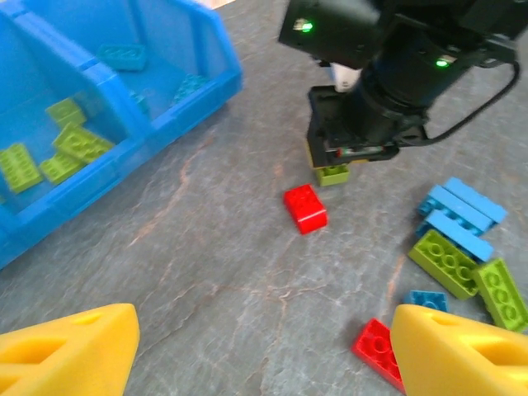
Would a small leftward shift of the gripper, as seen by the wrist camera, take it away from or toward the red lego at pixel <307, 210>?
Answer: Away from
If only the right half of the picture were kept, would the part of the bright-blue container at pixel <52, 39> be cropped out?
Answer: Yes
